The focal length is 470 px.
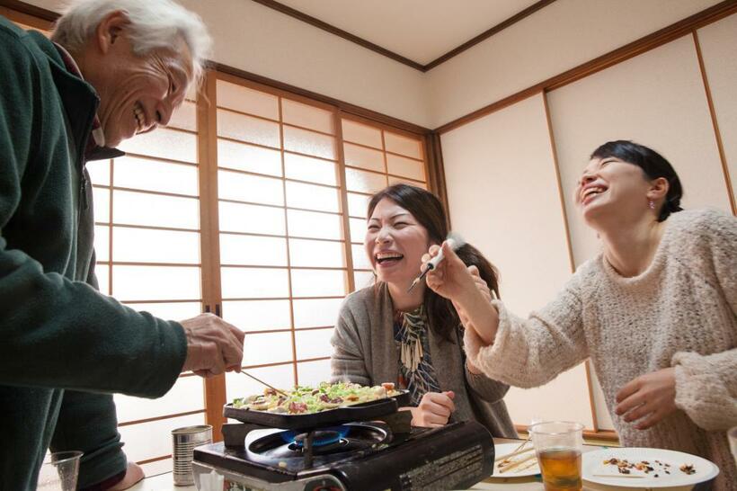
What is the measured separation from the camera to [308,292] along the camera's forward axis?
12.6ft

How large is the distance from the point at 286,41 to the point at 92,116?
130 inches

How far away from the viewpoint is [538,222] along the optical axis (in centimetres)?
421

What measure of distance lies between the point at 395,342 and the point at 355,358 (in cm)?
18

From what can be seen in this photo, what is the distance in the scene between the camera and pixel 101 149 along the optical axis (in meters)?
1.32

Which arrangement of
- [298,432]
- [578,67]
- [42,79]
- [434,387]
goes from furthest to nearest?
[578,67]
[434,387]
[298,432]
[42,79]

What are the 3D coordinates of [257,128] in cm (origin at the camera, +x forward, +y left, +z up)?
(376, 88, 93)

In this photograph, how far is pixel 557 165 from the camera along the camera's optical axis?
4102 mm

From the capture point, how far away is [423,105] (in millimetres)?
5168

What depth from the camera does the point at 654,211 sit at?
1535 mm

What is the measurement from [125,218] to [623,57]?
3873 millimetres

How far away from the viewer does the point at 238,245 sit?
348 cm

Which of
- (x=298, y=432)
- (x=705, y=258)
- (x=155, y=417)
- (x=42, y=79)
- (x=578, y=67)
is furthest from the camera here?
(x=578, y=67)

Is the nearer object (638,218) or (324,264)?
(638,218)

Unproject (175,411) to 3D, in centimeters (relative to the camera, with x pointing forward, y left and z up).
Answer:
(302, 123, -106)

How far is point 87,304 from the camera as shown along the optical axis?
29.0 inches

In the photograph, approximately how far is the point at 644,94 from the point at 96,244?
4025 millimetres

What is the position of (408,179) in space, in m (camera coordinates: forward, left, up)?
(4.94, -0.42, 0.69)

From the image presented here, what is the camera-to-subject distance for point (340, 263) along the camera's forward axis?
414 cm

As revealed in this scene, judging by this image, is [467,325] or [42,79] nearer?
[42,79]

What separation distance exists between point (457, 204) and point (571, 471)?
421 cm

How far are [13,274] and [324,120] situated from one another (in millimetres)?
3764

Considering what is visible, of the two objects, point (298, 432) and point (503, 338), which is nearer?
point (298, 432)
